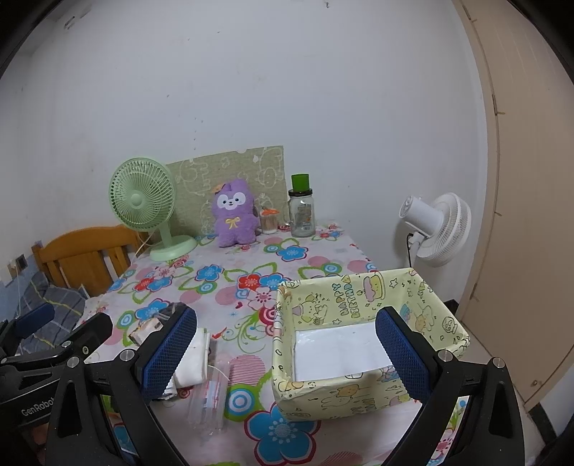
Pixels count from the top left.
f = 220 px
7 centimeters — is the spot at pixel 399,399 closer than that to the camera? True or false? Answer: False.
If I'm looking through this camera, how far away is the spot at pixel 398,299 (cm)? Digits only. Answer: 29.0
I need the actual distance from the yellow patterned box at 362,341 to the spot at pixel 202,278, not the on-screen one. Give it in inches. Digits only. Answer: 15.1
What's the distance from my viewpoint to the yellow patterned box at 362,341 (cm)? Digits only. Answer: 28.1
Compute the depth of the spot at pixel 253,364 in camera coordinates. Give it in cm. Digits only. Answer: 27.6
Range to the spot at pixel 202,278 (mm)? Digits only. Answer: 502
